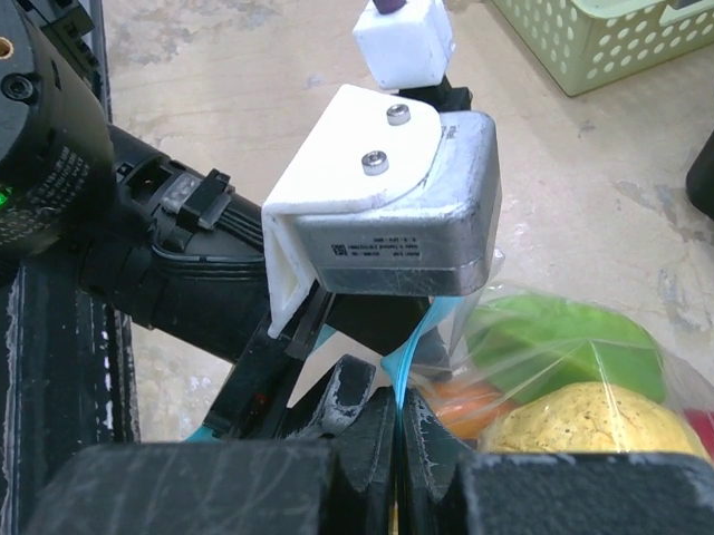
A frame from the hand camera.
In this image, the depth of pixel (710, 139) is roughly 28.3 cm.
In this image, the depth of pixel (556, 127) is roughly 36.7 cm.
In this image, the depth of pixel (632, 71) is roughly 36.6 cm.
In this image, the depth of pixel (693, 392) is roughly 25.8 cm.
In this image, the depth of pixel (64, 390) is roughly 34.0 cm.
In this image, the depth of pixel (365, 175) is roughly 10.1 cm.
